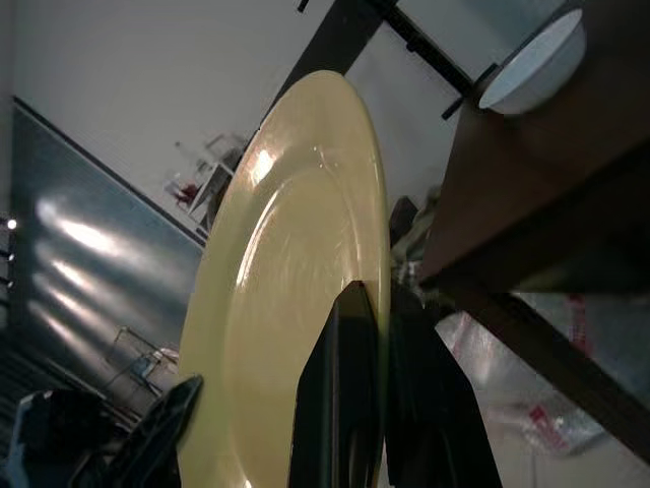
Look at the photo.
Please tell me the depth of the point at <336, 240> as seen from the camera. Give it in centimeters. Answer: 14.4 cm
Please tell me the depth of the point at <226, 454> as seen from the camera. Give it in centimeters. Answer: 18.9 cm
Please tell me the depth of the point at <595, 345> as seen from the camera. Give it in centimeters. Answer: 85.9 cm
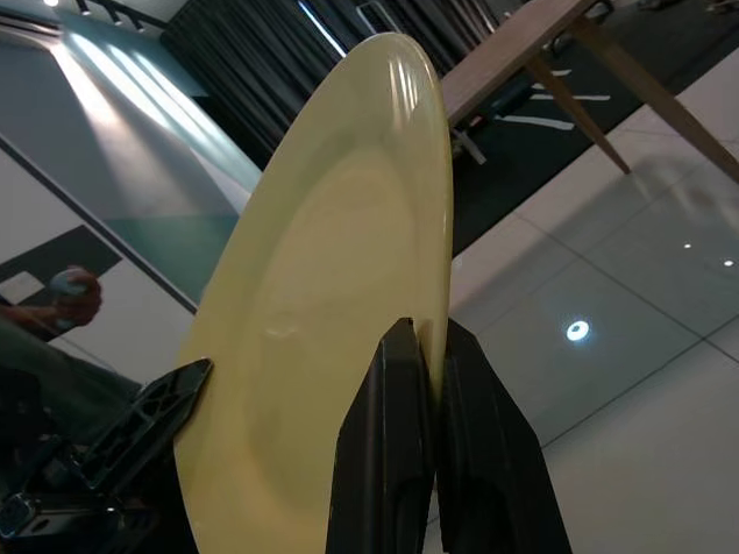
Please tell me the depth of the point at <647, 83> as seen from the camera. Give it in centimeters. Answer: 103.1 cm
Please tell me the depth of the point at <144, 468> as seen from the camera. Give it in centimeters. Answer: 20.7 cm
Please tell me the depth of the point at <335, 526> as seen from the camera. Give it in centimeters. Answer: 6.5 cm
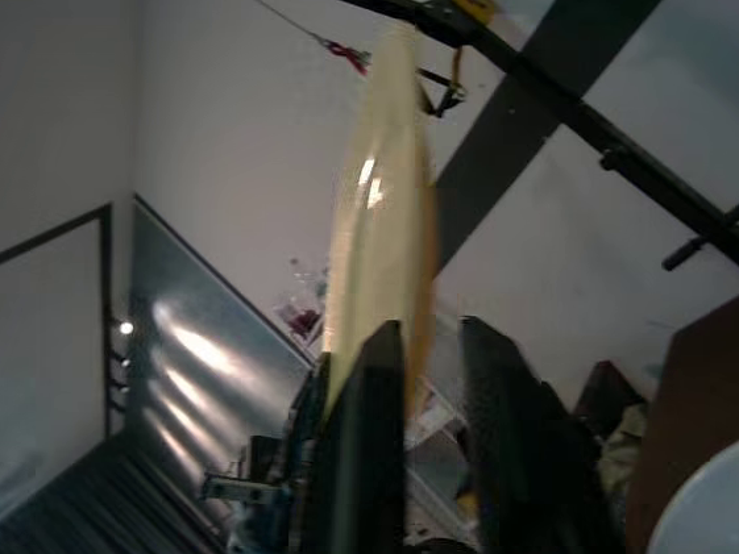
Please tell me the depth of the point at <376, 407> as seen from the camera. Give it in centimeters. Answer: 8.1 cm
Please tell me the depth of the point at <511, 352> as seen from the camera. Give it in centimeters. Answer: 9.8 cm
Please tell me the depth of the point at <422, 5> as seen from the camera. Give it in centimeters. Answer: 105.7 cm
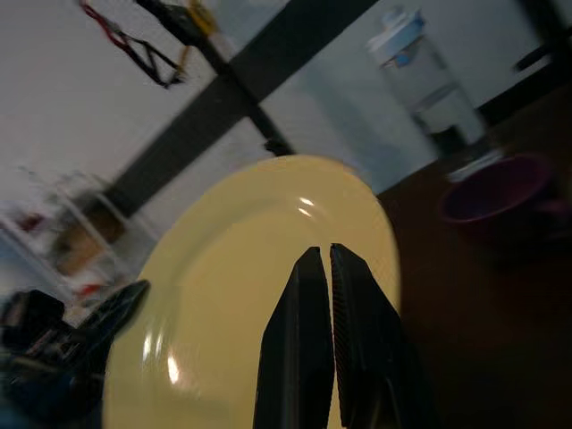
Please tell me the depth of the point at <376, 222> as seen from the camera. Give it in centimeters. Answer: 14.8 cm
Please tell me the depth of the point at <391, 24> as seen from the camera. Give it in centimeters. Answer: 41.8 cm
Please tell me the depth of the point at <189, 211> as seen from the camera. Give it in centimeters. Answer: 25.3 cm
